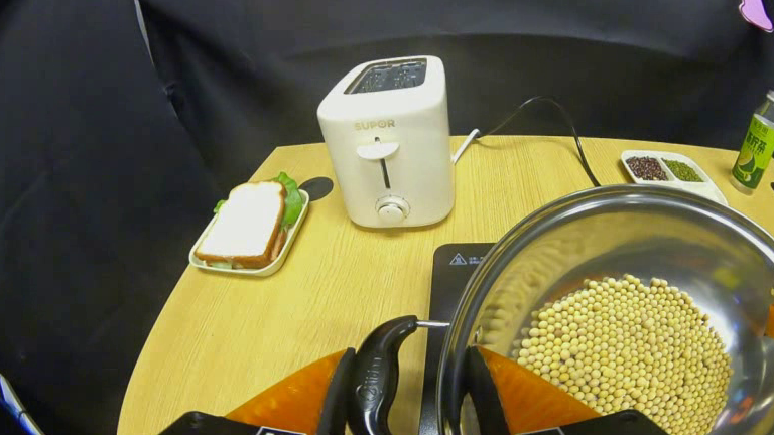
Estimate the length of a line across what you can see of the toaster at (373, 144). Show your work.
Actual size ≈ 11.3 cm
Edges: (328, 149), (449, 138)
Size in pixels = √((449 − 328)² + (149 − 138)²) = 121 px
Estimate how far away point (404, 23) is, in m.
0.440
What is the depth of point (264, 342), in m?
0.254
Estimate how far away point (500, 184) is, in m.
0.422
